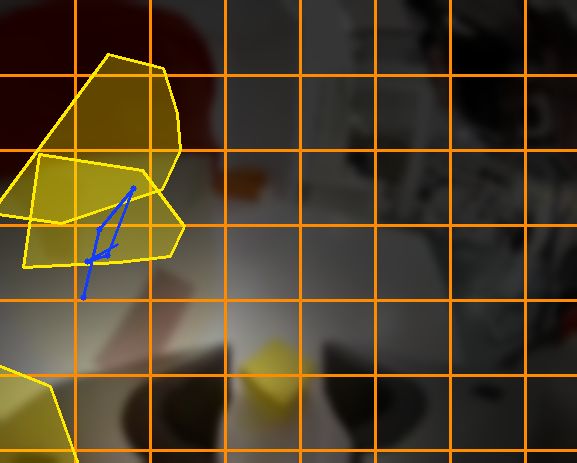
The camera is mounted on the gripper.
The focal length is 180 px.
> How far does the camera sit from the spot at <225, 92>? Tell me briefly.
46.6 centimeters or so.
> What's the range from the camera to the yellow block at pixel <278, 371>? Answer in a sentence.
That's 7.5 centimeters.
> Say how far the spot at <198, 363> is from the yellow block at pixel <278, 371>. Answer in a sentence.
My estimate is 4.2 centimeters.
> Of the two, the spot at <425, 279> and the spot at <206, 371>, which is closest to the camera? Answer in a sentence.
That would be the spot at <206, 371>.
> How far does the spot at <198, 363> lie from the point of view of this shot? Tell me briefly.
Approximately 5.4 centimeters.
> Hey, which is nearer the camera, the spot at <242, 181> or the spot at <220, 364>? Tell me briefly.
Looks like the spot at <220, 364>.
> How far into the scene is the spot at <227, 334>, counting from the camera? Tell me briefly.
Close to 12.1 centimeters.
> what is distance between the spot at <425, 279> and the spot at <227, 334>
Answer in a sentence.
It's about 25.7 centimeters.
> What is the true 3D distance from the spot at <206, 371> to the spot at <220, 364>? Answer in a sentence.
They're about 1.2 centimeters apart.
